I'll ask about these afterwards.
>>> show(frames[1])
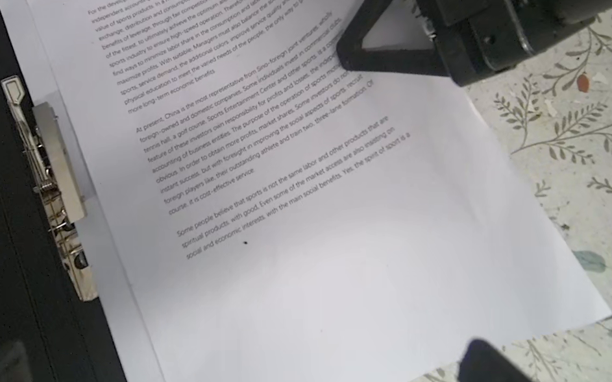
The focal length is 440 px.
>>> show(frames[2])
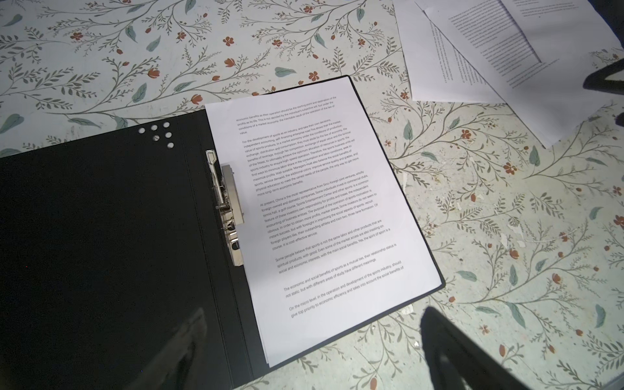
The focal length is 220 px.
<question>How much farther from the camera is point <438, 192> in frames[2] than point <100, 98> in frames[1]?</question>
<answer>4.6 cm.</answer>
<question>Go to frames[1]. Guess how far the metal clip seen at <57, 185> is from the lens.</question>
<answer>23.8 cm.</answer>
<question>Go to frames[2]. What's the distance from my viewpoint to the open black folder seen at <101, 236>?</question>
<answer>24.3 cm.</answer>
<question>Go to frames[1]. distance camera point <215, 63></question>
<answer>26.3 cm.</answer>
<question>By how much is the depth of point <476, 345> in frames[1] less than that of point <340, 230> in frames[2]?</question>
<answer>16.4 cm.</answer>
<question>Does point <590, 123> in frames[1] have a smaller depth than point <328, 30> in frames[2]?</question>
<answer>Yes.</answer>
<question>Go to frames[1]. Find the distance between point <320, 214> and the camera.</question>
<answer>26.0 cm.</answer>
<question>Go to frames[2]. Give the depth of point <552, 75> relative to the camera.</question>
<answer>37.9 cm.</answer>
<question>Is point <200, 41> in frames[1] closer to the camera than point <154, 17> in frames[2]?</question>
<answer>Yes.</answer>
